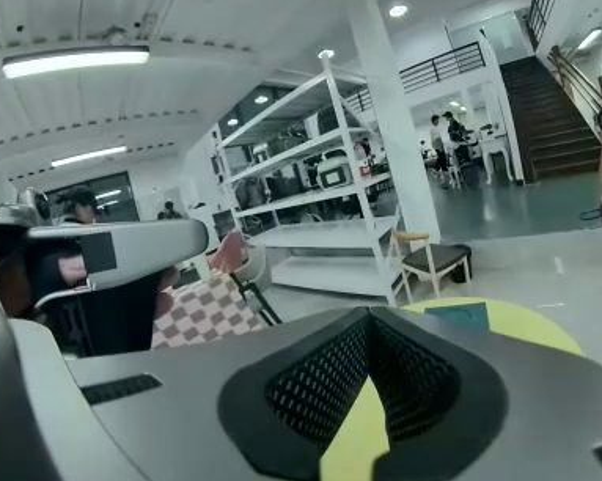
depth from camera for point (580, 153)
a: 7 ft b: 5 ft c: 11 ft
b
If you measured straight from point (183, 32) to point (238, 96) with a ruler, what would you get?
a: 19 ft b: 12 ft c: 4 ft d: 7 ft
c
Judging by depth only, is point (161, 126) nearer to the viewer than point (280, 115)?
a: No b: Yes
a
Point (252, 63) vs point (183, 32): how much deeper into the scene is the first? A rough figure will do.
2 ft
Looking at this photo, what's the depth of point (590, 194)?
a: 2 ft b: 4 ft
b
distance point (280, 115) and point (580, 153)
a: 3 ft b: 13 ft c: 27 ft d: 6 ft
b
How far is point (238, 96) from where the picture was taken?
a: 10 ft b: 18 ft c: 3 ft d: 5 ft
a
